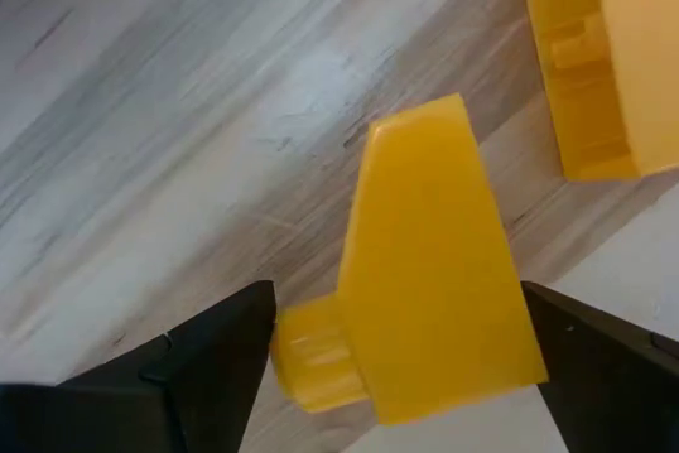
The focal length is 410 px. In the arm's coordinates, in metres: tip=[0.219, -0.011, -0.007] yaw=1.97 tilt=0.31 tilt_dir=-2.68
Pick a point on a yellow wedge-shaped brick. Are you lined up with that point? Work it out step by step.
Yellow wedge-shaped brick: pixel (428, 266)
Where the gripper would land: (398, 302)
Error right in the picture ≈ 0.005 m
Error up in the picture ≈ 0.012 m
Picture right, in the arm's axes = (cos(yaw), sin(yaw)) = (cos(1.97), sin(1.97)) = (-0.389, 0.921)
Picture up, in the arm's axes = (-sin(yaw), cos(yaw)) = (-0.921, -0.389)
Move = error right × picture right + error up × picture up = 0.005 × (-0.389, 0.921) + 0.012 × (-0.921, -0.389) = (-0.013, 0.000) m
New position = tip + move = (0.219, -0.011) + (-0.013, 0.000) = (0.206, -0.011) m
Distance to move = √((-0.013)² + 0.000²) = 0.013 m
Lined up (within 0.02 m)? 0.013 < 0.02, so yes
